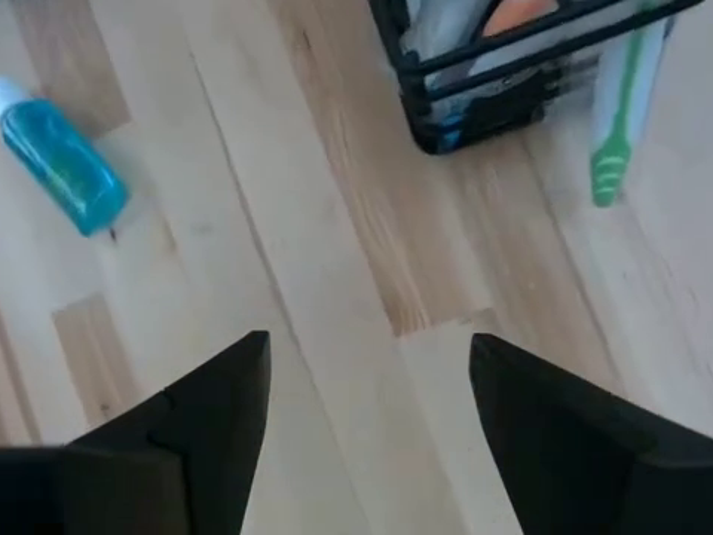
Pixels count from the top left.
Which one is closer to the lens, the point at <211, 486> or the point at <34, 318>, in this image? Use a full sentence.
Between the point at <211, 486> and the point at <34, 318>, the lens is nearest to the point at <211, 486>.

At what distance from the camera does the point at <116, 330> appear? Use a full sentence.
Measured from the camera, the point at <116, 330> is 9.7 inches away.

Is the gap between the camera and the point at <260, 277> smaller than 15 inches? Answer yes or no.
Yes

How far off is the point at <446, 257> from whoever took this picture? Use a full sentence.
The image puts the point at <446, 257> at a depth of 8.2 inches.

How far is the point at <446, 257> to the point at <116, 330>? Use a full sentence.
The distance separating the point at <446, 257> and the point at <116, 330> is roughly 6.8 inches.

